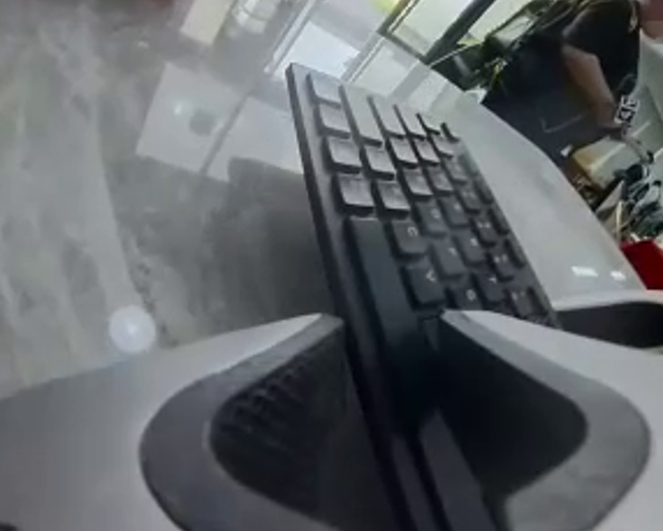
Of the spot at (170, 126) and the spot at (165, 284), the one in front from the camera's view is the spot at (165, 284).
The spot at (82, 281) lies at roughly 9.6 cm from the camera.
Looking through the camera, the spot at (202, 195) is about 13.4 cm away.
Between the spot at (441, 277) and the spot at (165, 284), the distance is 9.3 cm.
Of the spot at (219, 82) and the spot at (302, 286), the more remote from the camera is the spot at (219, 82).
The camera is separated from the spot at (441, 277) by 12.7 cm.
